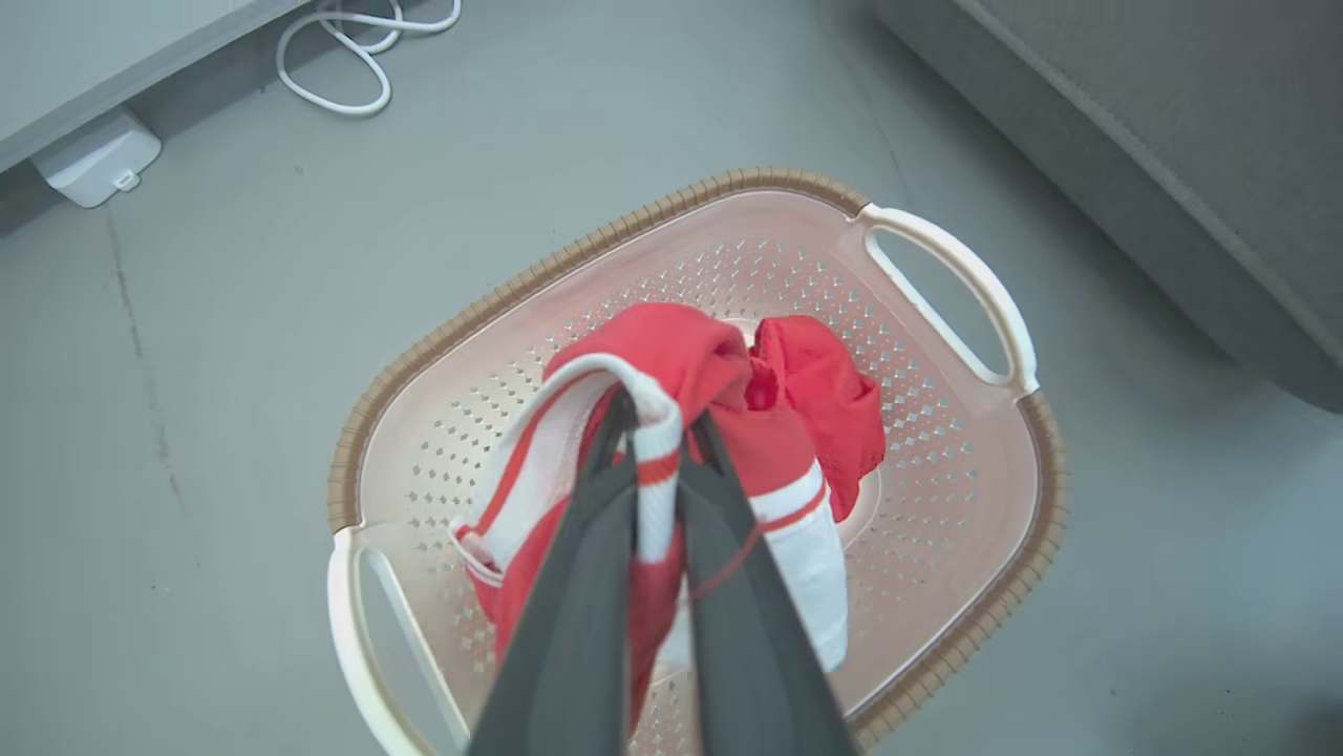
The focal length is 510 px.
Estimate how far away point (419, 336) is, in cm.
39.9
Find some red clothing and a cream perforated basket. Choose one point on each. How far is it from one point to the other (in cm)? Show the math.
Red clothing: pixel (824, 394), depth ≈ 27.3 cm
Cream perforated basket: pixel (945, 494), depth ≈ 27.0 cm
Gap in the image plane ≈ 8.3 cm
Depth gap = 27.3 - 27.0 = 0.3 cm
Distance = √(gap in the image plane² + depth gap²) = √(8.3² + 0.3²) = 8.3 cm
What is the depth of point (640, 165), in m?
0.446
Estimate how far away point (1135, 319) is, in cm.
39.0
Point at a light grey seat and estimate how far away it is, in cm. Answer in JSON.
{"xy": [1154, 127], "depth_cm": 28.1}
